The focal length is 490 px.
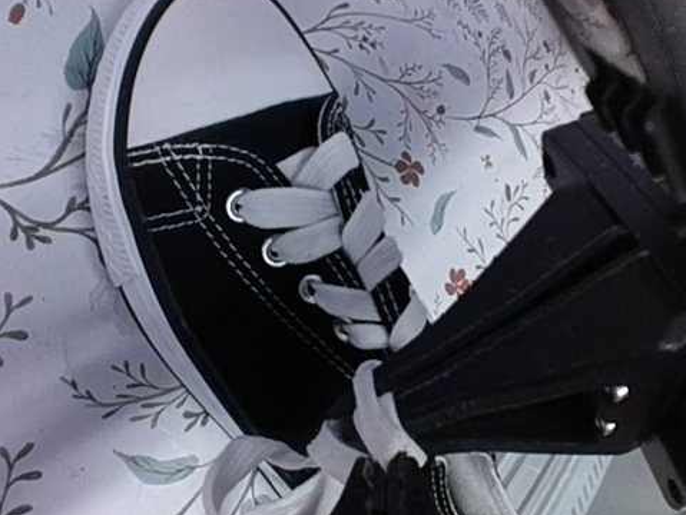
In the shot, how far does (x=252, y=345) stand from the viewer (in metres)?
0.138

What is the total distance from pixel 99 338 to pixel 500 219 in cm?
22.3

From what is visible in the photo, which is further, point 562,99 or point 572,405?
point 562,99

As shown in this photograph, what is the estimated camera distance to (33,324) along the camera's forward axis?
0.124m

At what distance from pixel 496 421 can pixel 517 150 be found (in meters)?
0.230

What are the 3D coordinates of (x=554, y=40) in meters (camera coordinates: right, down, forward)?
(0.186, -0.192, 0.375)

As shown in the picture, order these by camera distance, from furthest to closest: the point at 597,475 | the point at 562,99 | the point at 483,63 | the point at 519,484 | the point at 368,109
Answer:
the point at 562,99 → the point at 597,475 → the point at 483,63 → the point at 519,484 → the point at 368,109

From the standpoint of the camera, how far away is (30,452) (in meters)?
0.117

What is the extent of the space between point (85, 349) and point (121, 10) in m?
0.116

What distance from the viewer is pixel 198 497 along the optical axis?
5.81 inches

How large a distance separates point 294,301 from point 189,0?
0.093 meters

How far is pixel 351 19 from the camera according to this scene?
8.60 inches

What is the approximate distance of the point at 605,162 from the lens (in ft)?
0.335

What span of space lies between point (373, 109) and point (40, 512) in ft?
0.684

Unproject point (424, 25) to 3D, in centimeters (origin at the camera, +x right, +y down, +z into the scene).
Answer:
(4.5, -13.3, 25.4)

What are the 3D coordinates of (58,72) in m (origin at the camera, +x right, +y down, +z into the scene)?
(-0.094, -0.058, 0.133)

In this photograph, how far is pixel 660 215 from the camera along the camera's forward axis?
0.087 metres

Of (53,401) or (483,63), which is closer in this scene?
(53,401)

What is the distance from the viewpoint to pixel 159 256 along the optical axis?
0.407ft

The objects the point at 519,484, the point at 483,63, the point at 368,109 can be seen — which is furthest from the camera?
the point at 483,63

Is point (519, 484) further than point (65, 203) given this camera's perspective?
Yes

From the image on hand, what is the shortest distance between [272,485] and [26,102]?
0.487 feet

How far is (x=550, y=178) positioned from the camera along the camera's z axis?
126 mm
